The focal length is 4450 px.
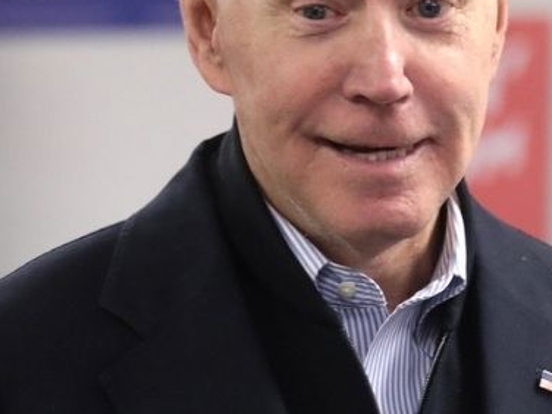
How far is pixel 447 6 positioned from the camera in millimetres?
2913

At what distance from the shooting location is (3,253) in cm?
711

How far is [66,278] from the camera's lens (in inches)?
120

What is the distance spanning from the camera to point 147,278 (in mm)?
3029

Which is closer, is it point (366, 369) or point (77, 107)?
point (366, 369)

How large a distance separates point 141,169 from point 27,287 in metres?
3.97

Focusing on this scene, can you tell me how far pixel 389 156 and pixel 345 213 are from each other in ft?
0.15

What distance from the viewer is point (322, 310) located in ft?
9.59

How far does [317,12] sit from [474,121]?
0.45 feet

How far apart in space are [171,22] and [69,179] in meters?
0.31

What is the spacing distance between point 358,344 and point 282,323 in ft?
0.21

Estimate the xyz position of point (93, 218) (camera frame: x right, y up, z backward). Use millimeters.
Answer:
(-290, -17, -7046)

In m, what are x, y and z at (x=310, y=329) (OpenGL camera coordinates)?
(0.02, -0.08, -2.95)

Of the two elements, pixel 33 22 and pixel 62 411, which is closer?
pixel 62 411

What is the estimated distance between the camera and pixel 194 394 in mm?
2913

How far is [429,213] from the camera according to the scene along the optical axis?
292 cm

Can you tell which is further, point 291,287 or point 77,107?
point 77,107

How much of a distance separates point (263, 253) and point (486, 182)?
3638 millimetres

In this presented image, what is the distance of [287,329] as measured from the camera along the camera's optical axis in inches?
117

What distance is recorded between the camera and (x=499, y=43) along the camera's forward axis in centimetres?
309

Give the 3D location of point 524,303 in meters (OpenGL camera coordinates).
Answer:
(0.17, -0.07, -3.10)
